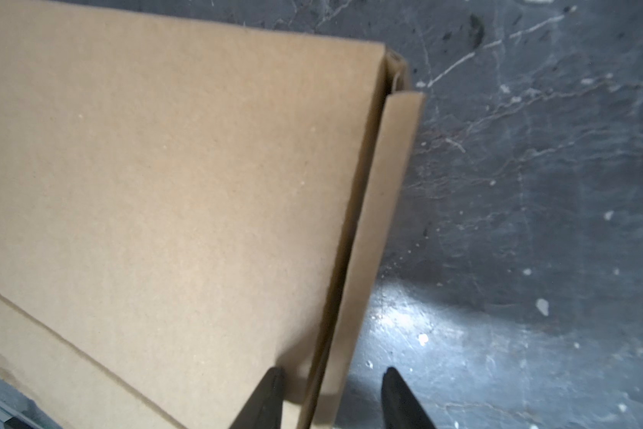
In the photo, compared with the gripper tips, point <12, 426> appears lower.
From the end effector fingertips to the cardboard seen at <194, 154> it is 3.5 inches.
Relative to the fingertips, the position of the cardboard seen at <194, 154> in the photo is higher.
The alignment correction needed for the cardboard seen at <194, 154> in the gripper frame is 1.8 inches to the left and 2.7 inches up.
